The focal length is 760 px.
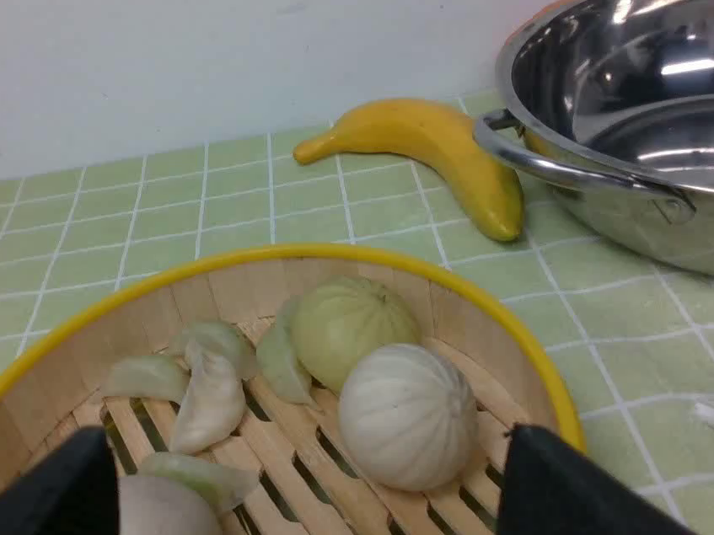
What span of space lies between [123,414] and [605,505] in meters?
0.29

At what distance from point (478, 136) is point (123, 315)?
0.19 m

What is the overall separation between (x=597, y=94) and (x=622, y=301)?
0.16 m

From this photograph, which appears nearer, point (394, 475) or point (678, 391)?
point (394, 475)

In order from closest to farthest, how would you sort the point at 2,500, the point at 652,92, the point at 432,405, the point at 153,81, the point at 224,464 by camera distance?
the point at 2,500 < the point at 432,405 < the point at 224,464 < the point at 652,92 < the point at 153,81

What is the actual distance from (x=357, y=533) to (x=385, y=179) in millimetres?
257

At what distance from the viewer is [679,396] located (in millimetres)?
313

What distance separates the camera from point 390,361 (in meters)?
0.27

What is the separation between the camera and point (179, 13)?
502mm

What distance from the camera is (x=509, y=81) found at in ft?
1.35

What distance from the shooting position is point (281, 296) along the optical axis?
38.5cm

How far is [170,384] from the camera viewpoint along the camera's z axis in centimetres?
34.8

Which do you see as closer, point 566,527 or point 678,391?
point 566,527

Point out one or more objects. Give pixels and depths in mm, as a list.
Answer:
- steamer [256, 254]: 375 mm

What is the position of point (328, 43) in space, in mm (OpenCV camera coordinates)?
(-20, -155, 531)

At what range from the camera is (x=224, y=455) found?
30.9cm

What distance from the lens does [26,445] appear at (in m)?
0.32

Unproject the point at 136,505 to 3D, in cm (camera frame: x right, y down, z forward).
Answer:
(-6.9, 7.5, 23.2)
